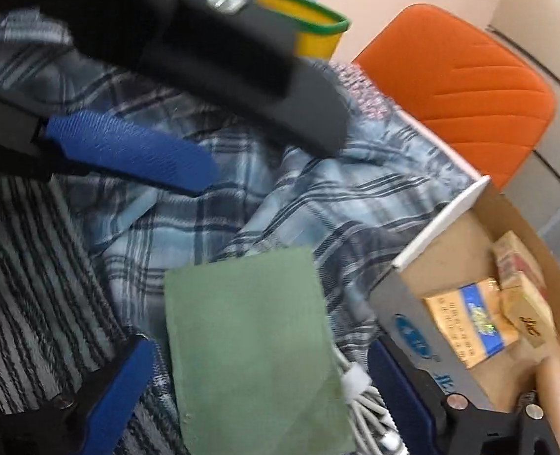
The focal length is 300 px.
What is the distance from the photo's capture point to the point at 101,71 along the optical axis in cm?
14.3

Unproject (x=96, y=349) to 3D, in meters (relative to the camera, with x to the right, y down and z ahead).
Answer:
(-0.072, 0.047, 0.096)

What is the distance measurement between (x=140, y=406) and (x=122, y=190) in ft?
0.407

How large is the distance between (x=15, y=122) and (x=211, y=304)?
10.5cm

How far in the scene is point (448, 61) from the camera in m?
0.386

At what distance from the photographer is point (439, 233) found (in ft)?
0.690

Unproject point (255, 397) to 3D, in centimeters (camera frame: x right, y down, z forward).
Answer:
(-0.9, 6.7, 10.6)

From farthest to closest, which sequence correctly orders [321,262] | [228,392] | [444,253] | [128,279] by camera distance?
[444,253], [321,262], [128,279], [228,392]

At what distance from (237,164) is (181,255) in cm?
7.3

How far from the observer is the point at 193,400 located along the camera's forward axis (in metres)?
0.104

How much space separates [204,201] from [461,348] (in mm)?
182

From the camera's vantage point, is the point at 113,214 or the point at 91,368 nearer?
the point at 91,368

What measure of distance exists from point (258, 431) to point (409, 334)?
9.5cm

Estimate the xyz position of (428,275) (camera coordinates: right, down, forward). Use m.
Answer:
(0.106, 0.032, 0.196)

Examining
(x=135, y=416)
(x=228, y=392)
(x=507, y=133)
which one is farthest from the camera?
(x=507, y=133)

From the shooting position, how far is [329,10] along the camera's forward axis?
1.080ft

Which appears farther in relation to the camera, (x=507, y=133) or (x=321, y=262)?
(x=507, y=133)

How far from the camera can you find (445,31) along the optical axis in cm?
37.6

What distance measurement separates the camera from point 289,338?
0.386 ft

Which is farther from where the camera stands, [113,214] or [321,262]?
[321,262]

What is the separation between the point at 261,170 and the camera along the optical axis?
206mm

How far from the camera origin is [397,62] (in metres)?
0.459

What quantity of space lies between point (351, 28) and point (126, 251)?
167.1cm
